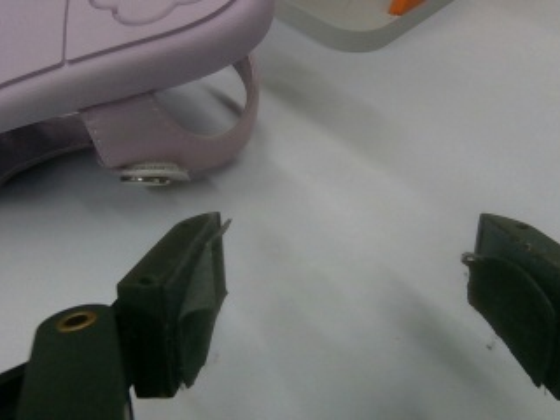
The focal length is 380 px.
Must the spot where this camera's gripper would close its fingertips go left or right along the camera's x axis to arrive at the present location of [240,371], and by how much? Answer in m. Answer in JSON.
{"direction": "left", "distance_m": 0.030}

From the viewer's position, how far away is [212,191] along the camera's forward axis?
0.155 m

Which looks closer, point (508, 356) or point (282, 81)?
point (508, 356)

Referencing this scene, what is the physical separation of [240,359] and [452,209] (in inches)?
3.82

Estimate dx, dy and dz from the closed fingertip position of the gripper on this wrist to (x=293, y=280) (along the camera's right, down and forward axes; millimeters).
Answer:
(-14, 18, 22)

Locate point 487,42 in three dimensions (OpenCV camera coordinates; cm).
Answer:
(11.7, -9.4, 20.4)

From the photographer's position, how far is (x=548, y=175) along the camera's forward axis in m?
0.153

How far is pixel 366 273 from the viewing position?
13.3 centimetres

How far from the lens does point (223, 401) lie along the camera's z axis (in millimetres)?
114

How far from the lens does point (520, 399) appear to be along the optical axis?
0.109m

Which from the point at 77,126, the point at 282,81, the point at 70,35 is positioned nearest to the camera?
the point at 70,35

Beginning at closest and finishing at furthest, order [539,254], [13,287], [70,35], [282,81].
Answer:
[539,254] < [70,35] < [13,287] < [282,81]

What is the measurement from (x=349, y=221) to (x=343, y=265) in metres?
0.019

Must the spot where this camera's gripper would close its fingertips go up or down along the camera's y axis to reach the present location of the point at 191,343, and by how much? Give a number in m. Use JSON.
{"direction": "down", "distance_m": 0.019}

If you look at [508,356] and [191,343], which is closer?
[191,343]

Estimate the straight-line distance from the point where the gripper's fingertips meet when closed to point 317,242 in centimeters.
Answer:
3.0

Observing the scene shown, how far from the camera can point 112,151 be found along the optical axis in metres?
0.130

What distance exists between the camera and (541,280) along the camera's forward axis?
0.228 feet

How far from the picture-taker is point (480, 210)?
0.145 metres

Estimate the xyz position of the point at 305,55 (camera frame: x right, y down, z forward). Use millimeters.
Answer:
(14, -83, 202)

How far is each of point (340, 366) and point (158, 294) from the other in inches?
2.89

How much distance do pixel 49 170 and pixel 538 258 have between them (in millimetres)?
175

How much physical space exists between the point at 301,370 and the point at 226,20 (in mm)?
106

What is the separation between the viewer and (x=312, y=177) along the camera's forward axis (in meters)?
0.157

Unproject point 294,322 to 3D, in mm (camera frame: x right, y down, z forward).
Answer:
(5, 37, 125)

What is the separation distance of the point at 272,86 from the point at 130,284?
14.4cm

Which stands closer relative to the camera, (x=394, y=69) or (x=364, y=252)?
(x=364, y=252)
